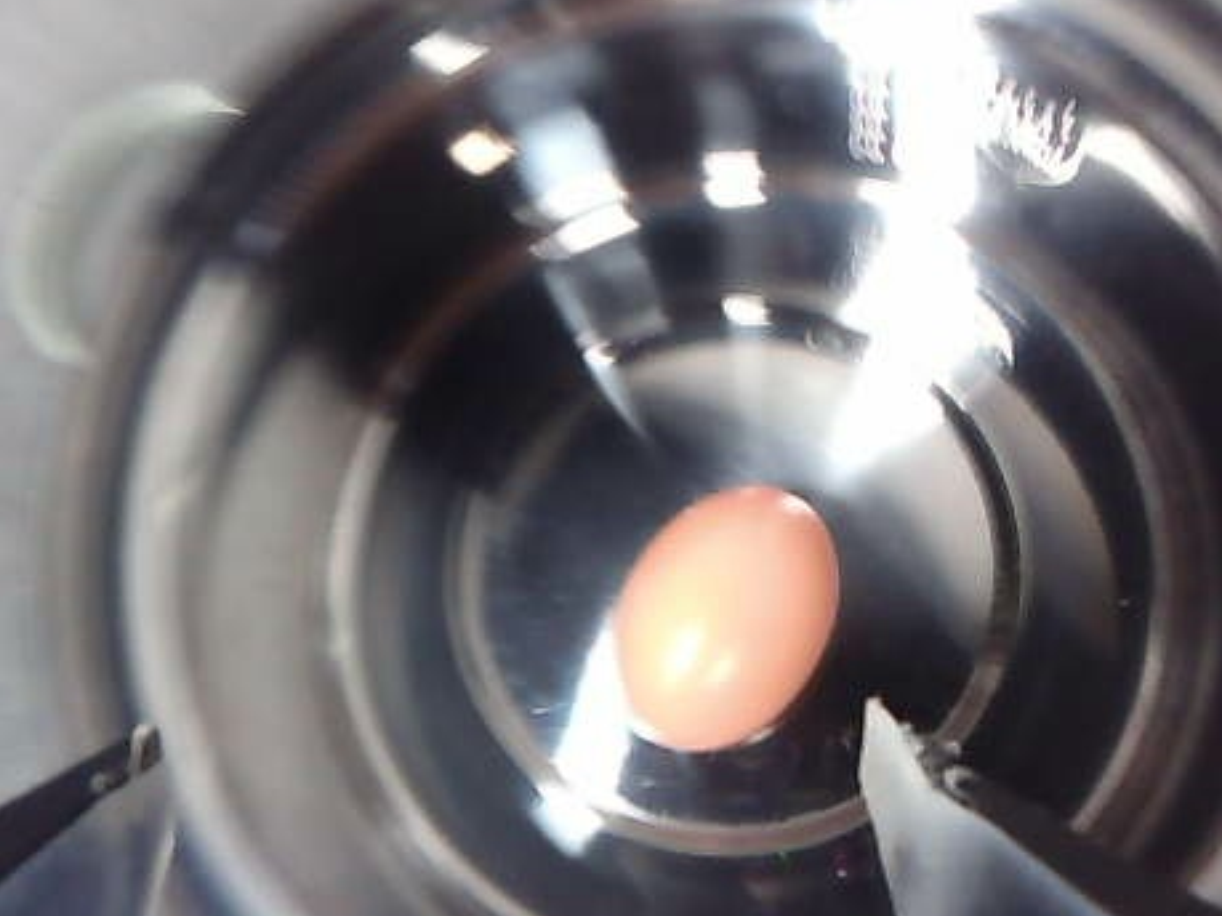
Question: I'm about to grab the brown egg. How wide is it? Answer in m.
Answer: 0.041 metres

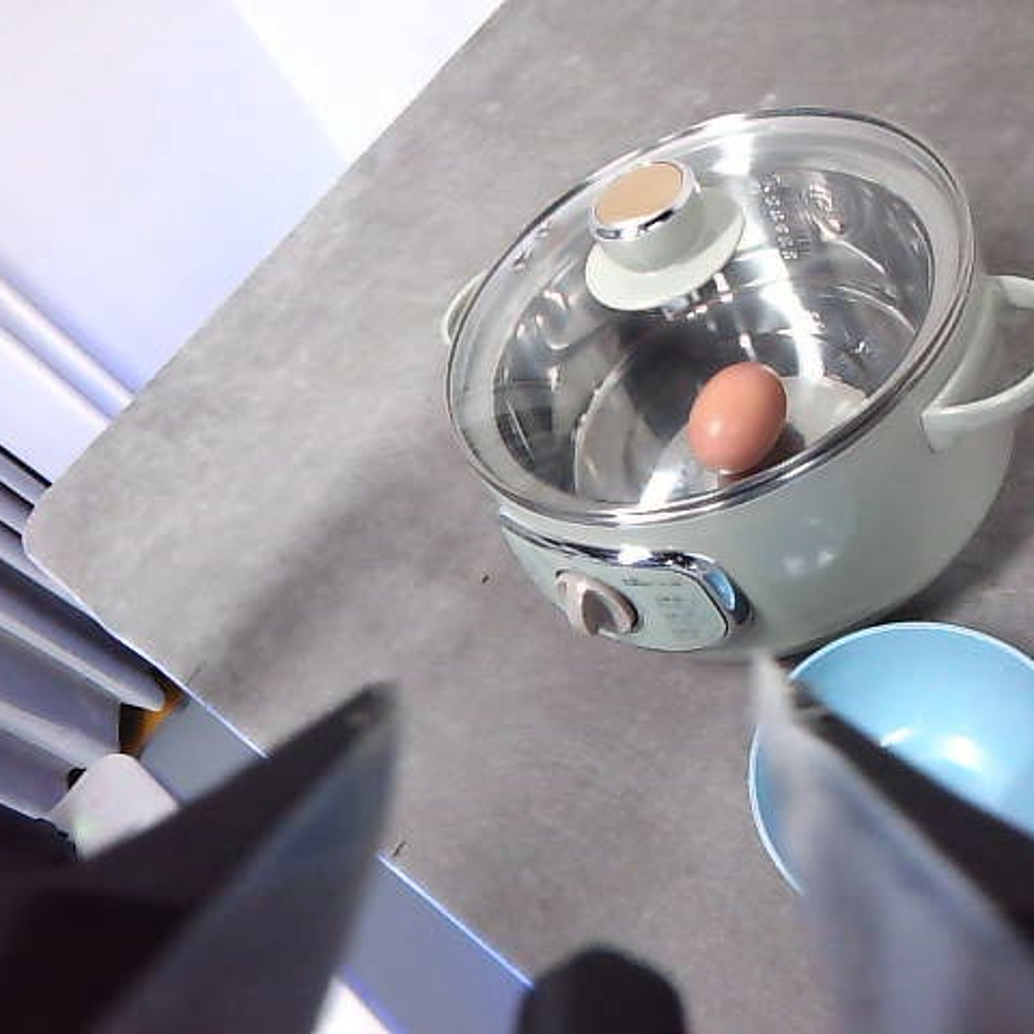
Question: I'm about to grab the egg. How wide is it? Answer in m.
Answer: 0.052 metres

